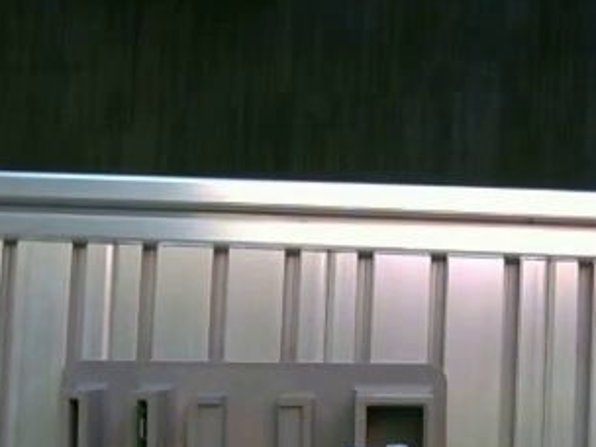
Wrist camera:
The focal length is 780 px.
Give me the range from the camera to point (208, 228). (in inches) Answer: 17.0 inches.
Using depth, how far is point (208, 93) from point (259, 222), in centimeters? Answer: 91.3 centimeters.
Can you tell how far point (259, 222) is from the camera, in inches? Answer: 16.9 inches.
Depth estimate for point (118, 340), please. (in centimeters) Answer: 42.9 centimeters.
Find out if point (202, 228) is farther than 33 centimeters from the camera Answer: Yep.
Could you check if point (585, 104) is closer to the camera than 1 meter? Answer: Nope.
